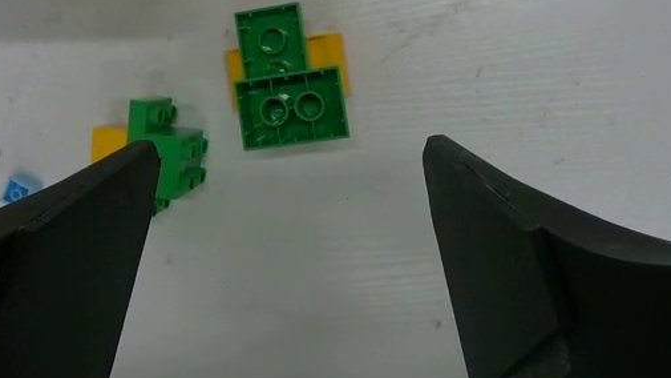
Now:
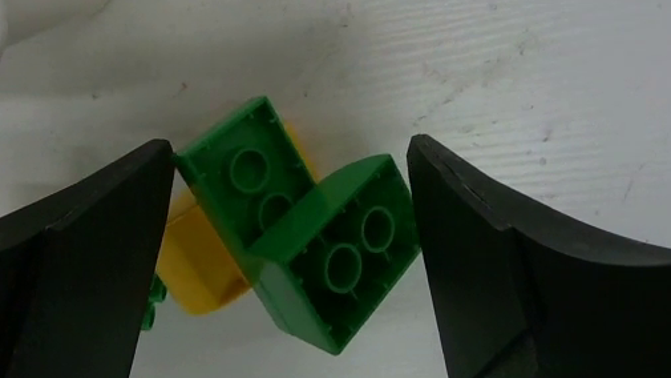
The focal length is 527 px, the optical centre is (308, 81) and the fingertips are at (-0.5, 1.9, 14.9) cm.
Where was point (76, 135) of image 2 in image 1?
[155, 65]
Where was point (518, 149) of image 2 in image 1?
[458, 83]
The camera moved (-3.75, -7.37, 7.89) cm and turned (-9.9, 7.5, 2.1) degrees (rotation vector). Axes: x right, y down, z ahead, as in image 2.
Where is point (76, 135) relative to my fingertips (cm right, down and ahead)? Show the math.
Same point in image 1: (155, 65)
Lens distortion: small
Without the rotation = (155, 65) rotated by (9.9, -7.5, -2.1) degrees = (70, -23)
Parallax in y = -23 - 135 = -158 px
Pixels from centre = -23 - 81 = -104 px
Depth = (focal length * move down - pixels from centre * move ahead) / parallax = (527 * (-7.37) - (-104) * 7.89) / (-158) = (-3883.99 - (-820.56)) / (-158) = -3063.43 / (-158) = 19.4 cm
Right of the camera = (x - centre x) * depth / focal length = (76 - 308) * 19.4 / 527 = -8.5 cm
Down from the camera = (y - centre y) * depth / focal length = (135 - 81) * 19.4 / 527 = 2.0 cm
From the fingertips = (right, down, depth) - fingertips = (-8.5, 2.0, 19.4) - (-0.5, 1.9, 14.9) = (-8.0, 0.1, 4.5) cm
Between the fingers? no
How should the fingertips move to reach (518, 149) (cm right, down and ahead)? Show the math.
Same point in image 1: (458, 83)
Lens distortion: small
Without the rotation = (458, 83) rotated by (9.9, -7.5, -2.1) degrees = (386, -12)
Parallax in y = -12 - 149 = -161 px
Pixels from centre = -12 - 81 = -93 px
Depth = (focal length * move down - pixels from centre * move ahead) / parallax = (527 * (-7.37) - (-93) * 7.89) / (-161) = (-3883.99 - (-733.77)) / (-161) = -3150.22 / (-161) = 19.6 cm
Right of the camera = (x - centre x) * depth / focal length = (518 - 308) * 19.6 / 527 = 7.8 cm
Down from the camera = (y - centre y) * depth / focal length = (149 - 81) * 19.6 / 527 = 2.5 cm
From the fingertips = (right, down, depth) - fingertips = (7.8, 2.5, 19.6) - (-0.5, 1.9, 14.9) = (8.3, 0.6, 4.7) cm
Between the fingers? no
